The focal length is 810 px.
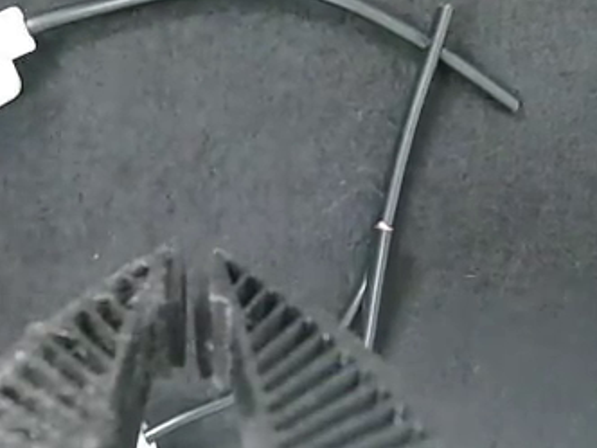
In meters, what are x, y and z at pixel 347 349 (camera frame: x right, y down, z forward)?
(0.006, 0.017, 0.111)

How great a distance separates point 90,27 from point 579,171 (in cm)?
12.4

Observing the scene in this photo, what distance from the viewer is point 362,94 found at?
0.651 feet

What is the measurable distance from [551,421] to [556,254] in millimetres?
38

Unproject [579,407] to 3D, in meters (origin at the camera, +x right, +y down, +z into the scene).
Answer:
(0.063, 0.041, 0.193)

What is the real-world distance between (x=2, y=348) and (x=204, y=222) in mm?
58

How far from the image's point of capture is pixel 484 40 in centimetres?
19.9

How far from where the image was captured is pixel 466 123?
198 millimetres

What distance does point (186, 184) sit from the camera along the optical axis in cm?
19.8

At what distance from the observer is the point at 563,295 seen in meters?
0.20

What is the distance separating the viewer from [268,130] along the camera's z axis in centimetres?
19.8

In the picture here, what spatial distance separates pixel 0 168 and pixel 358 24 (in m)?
0.10

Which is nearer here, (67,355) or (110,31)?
(67,355)

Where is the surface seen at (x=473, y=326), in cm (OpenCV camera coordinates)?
(4.0, 2.3, 19.5)

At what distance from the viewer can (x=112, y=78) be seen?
0.20 m

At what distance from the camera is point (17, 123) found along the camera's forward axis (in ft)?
0.66

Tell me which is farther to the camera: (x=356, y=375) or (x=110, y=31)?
(x=110, y=31)

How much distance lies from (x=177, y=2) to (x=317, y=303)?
8.2 cm

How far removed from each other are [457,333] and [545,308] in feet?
0.07

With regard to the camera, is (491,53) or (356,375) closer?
(356,375)

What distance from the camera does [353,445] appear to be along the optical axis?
96 mm
